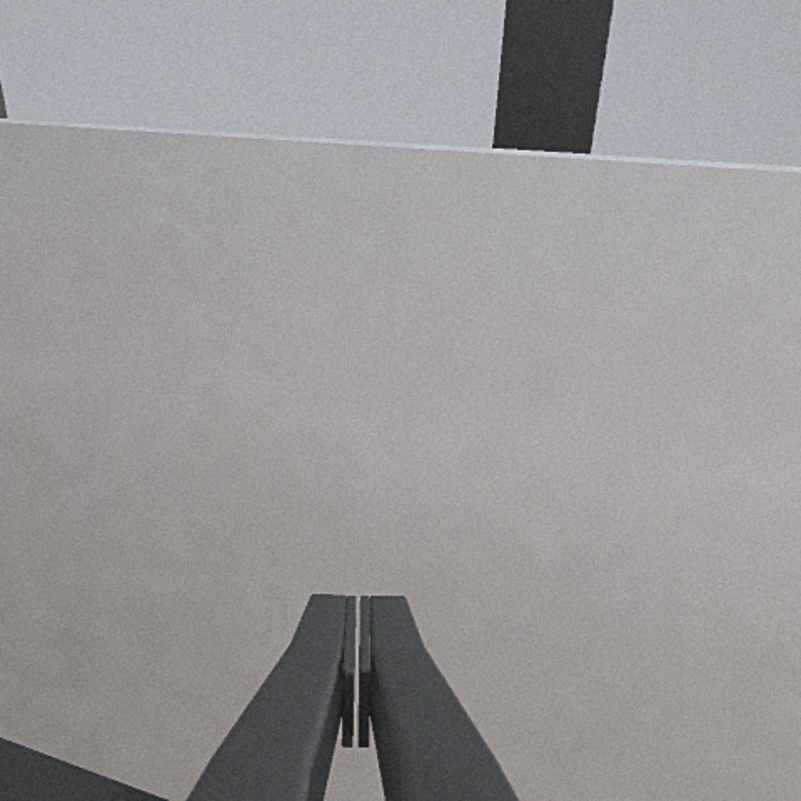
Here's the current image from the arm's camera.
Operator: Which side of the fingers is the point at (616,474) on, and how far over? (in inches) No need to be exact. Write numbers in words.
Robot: Seven inches right
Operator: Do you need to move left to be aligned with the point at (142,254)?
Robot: Yep
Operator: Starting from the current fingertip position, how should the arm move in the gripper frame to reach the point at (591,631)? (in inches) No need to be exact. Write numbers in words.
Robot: Seven inches right, six inches down, fifteen inches forward
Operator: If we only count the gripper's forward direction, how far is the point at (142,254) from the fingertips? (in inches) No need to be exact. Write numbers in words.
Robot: Fifteen inches
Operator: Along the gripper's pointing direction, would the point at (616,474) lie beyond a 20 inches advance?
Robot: Nope
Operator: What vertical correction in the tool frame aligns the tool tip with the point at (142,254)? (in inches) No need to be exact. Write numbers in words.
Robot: Five inches up
